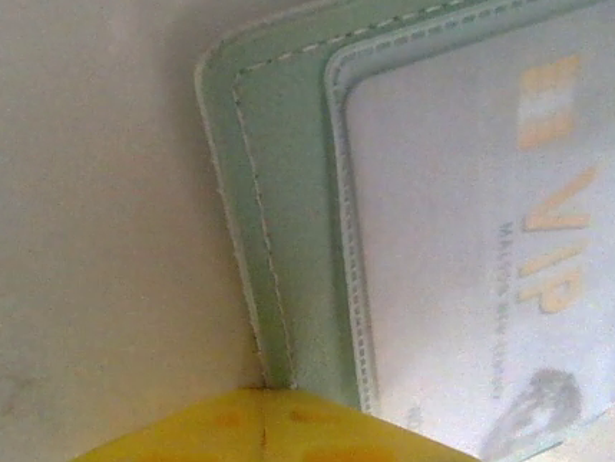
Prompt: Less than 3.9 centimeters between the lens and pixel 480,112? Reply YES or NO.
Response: NO

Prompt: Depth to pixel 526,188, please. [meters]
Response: 0.084 meters

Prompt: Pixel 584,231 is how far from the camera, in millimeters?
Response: 95 millimeters

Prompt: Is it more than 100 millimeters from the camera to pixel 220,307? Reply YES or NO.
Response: NO

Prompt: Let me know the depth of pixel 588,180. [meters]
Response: 0.089 meters

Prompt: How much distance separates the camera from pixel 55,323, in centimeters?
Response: 6.3 centimeters

